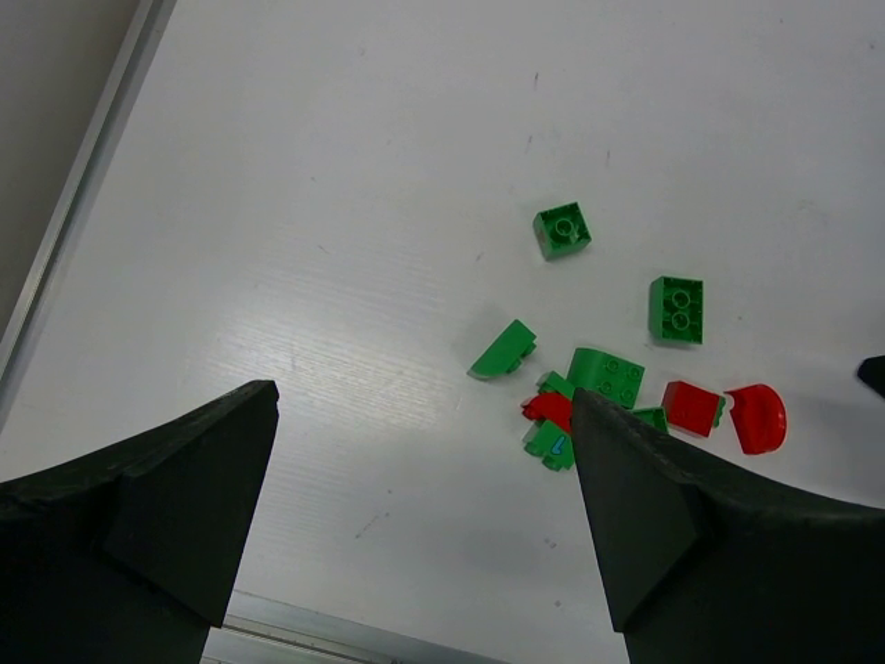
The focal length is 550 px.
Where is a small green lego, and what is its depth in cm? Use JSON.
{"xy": [600, 372], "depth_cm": 38.0}
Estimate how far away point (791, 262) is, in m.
0.424
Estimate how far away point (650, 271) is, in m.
0.415
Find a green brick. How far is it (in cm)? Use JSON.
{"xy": [545, 441], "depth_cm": 36.0}
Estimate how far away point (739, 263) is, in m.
0.421
